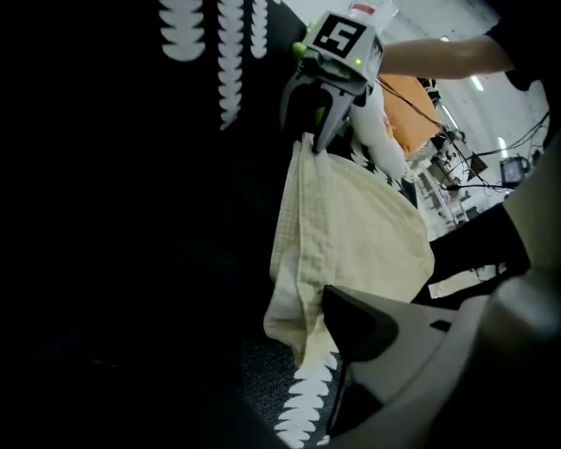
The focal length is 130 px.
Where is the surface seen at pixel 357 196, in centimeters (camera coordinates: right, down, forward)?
(9.6, -3.6, 15.5)

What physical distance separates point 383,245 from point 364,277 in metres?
0.056

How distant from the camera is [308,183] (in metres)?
0.137

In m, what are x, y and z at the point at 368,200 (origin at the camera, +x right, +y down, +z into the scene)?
(0.116, -0.033, 0.158)

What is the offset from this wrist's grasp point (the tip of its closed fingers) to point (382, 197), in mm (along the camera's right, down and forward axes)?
(141, -94, 57)

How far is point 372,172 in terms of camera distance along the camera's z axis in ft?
0.854

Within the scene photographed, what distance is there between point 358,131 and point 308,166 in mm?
231

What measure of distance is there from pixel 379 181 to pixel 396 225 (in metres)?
0.070

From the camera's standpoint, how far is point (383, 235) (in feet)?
0.492

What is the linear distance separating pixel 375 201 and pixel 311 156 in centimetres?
10.8

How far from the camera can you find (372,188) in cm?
16.4

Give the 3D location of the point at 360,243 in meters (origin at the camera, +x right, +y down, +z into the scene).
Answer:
(0.089, 0.021, 0.136)

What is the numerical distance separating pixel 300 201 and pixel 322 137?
0.359ft

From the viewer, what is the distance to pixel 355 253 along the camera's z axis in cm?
13.1

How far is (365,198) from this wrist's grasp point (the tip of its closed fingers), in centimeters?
14.5

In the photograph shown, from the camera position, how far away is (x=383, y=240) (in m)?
0.148

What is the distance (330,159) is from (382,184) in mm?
88

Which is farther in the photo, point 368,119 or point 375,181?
point 368,119

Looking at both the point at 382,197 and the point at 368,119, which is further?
the point at 368,119

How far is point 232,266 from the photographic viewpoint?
0.107 meters

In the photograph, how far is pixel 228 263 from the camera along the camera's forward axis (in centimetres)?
10.7

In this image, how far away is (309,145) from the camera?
15.6 centimetres
